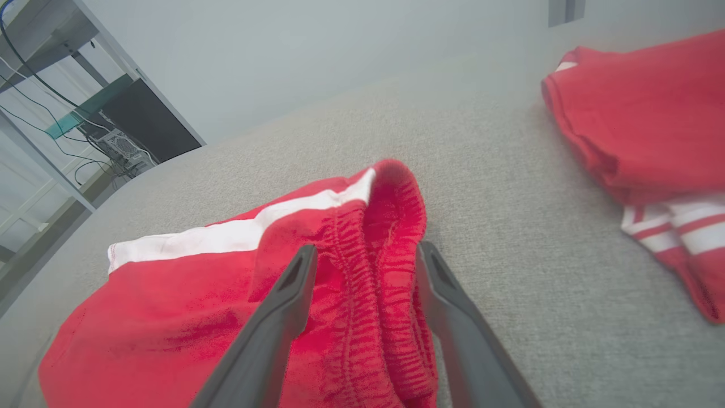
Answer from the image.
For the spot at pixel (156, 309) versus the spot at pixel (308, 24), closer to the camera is the spot at pixel (156, 309).
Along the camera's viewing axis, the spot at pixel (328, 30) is 61 centimeters out.
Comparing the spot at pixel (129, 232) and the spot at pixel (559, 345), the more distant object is the spot at pixel (129, 232).
